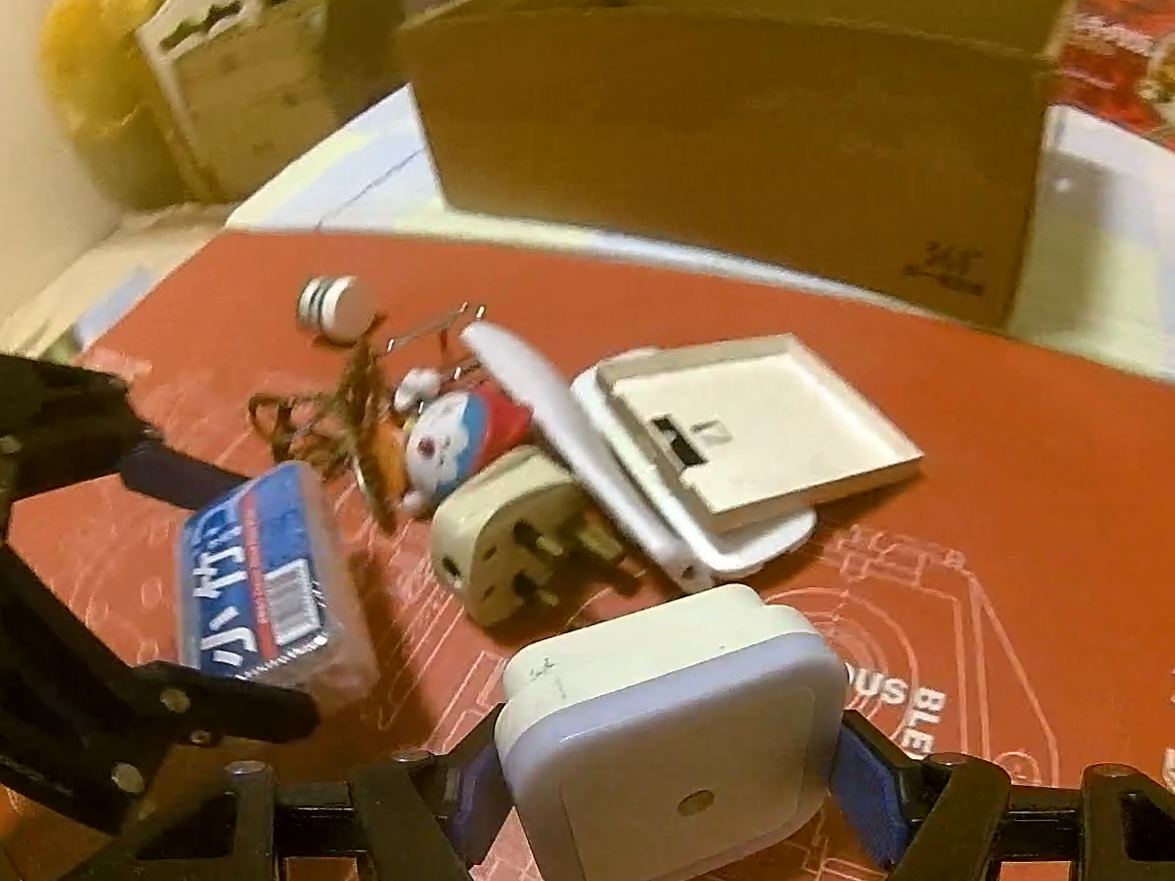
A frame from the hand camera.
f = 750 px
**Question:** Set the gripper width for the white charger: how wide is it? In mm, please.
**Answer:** about 53 mm

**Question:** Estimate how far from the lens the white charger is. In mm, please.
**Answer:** about 104 mm

